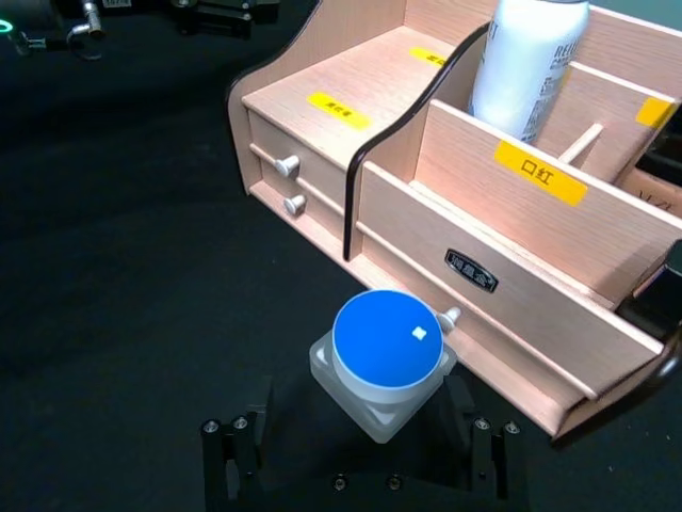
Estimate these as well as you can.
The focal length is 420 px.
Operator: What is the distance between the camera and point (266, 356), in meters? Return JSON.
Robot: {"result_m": 0.253}
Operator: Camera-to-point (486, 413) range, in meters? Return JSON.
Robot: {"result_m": 0.236}
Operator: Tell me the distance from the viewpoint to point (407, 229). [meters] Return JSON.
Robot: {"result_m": 0.232}
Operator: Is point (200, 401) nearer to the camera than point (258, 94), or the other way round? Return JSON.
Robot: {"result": "point (200, 401)"}
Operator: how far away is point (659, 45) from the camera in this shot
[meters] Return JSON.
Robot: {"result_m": 0.242}
